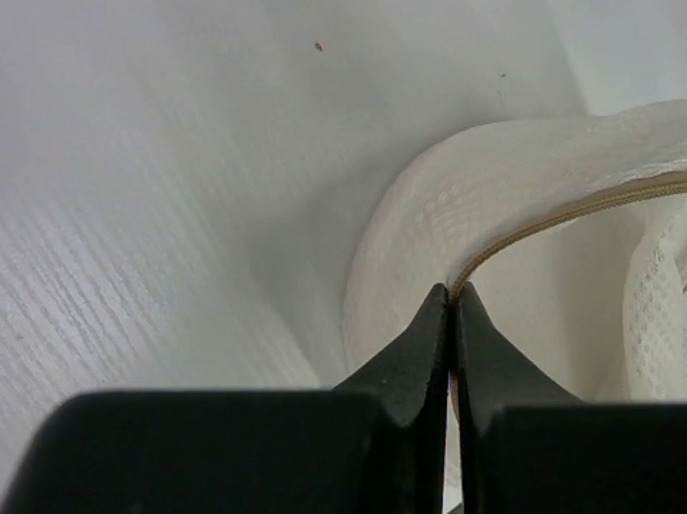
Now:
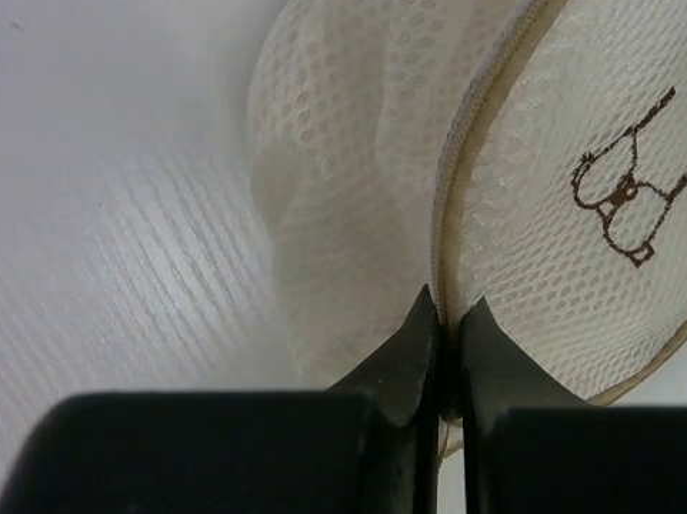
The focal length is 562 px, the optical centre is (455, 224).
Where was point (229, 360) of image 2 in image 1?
[97, 199]
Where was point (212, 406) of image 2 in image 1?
on the gripper
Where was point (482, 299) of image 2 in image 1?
moved
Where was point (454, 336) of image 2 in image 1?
on the gripper
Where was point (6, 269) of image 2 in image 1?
out of view
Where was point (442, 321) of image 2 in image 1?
on the gripper
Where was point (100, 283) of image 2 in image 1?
out of view
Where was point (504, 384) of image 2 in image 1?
on the gripper
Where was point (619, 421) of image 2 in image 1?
on the gripper
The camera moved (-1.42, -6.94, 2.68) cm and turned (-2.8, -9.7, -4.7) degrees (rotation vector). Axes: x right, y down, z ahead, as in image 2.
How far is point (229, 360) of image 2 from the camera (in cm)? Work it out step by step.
In image 1: (97, 199)
Lens distortion: small
Corrected for the turn = (97, 199) rotated by (2.8, 9.7, 4.7) degrees = (221, 151)
Disparity in y = 151 - 360 = -209 px
Pixels from centre = 151 - 224 = -73 px
Depth = (focal length * move down - pixels from centre * move ahead) / disparity = (562 * (-6.94) - (-73) * 2.68) / (-209) = (-3900.28 - (-195.64)) / (-209) = -3704.64 / (-209) = 17.7 cm
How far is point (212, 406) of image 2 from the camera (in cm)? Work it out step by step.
In image 1: it moves with the camera, so can't triangulate
Estimated depth: about 3.5 cm
